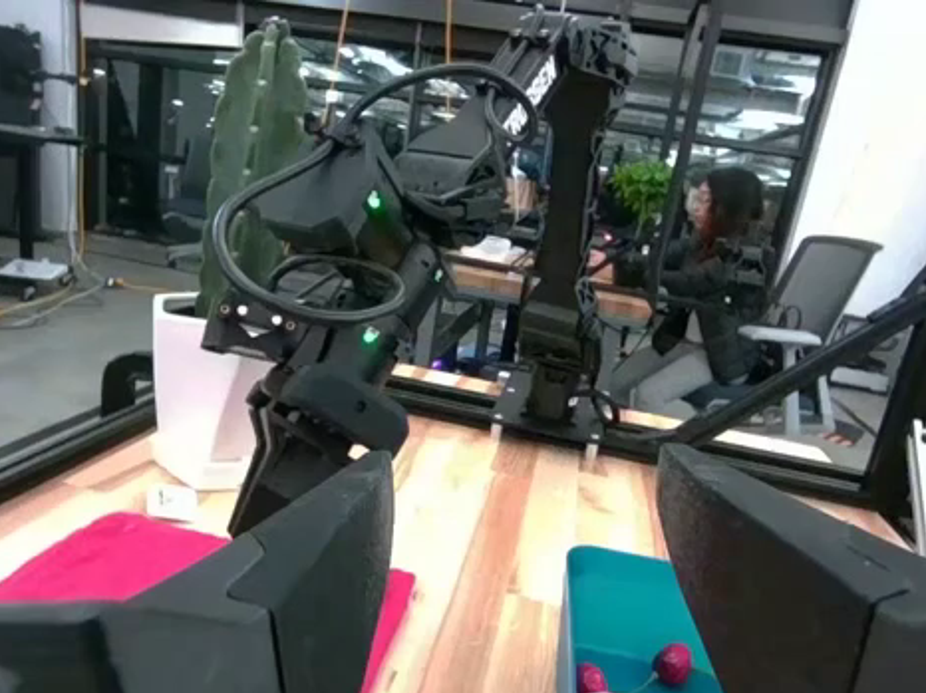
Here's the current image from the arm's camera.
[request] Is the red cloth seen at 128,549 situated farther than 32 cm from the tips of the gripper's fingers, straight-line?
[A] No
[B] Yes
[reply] [B] Yes
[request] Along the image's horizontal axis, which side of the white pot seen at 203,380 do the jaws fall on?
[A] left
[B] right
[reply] [B] right
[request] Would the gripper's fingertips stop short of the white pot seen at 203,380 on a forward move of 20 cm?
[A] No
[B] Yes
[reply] [B] Yes
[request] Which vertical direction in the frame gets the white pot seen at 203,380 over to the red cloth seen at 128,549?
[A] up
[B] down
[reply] [B] down
